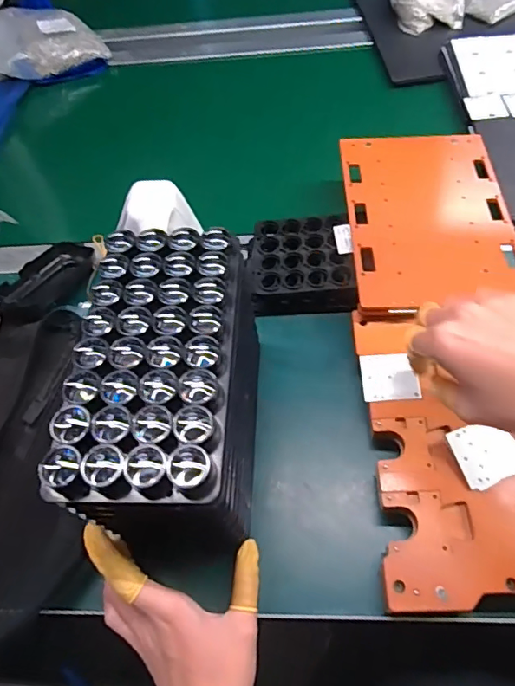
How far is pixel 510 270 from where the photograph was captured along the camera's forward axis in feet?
1.446

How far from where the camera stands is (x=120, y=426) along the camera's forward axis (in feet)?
0.913

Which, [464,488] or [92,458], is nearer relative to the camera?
[92,458]

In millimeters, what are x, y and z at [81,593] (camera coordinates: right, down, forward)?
(-137, 196, 385)

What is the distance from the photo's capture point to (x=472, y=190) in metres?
0.494

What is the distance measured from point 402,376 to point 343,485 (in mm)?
107

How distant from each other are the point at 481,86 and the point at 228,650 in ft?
2.320

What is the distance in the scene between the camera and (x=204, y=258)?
336 mm

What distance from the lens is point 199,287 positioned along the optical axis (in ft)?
1.064

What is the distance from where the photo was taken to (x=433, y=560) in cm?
34.2

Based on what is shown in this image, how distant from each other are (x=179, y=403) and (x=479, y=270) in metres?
0.314

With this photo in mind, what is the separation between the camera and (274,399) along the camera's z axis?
1.514 ft

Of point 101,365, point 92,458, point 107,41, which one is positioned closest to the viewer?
point 92,458

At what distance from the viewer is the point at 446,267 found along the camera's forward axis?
446mm

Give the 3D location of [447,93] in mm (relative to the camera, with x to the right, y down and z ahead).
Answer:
(271, -354, 671)

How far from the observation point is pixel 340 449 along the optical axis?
437 mm

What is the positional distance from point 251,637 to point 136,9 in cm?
143.9

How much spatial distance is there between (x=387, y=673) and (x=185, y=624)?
25.2 cm

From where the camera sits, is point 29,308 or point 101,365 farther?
point 29,308

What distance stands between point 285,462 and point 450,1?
0.745 metres

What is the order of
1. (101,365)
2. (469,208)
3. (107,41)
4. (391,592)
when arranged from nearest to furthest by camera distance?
(101,365) → (391,592) → (469,208) → (107,41)

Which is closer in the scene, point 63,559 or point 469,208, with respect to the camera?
point 63,559

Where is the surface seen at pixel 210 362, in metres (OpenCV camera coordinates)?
(-0.028, 0.012, 0.293)
